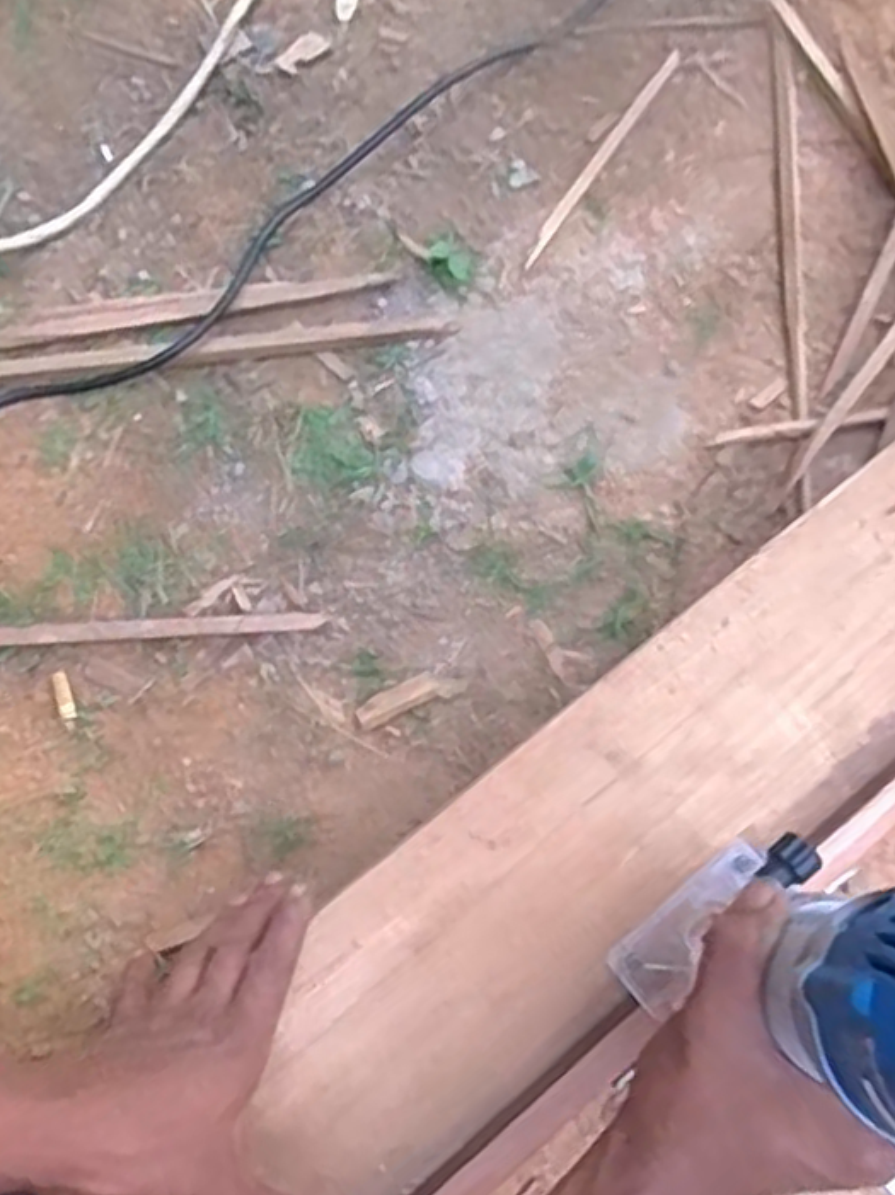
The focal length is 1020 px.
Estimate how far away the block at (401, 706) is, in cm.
61.4
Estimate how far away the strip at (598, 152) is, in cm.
70.3
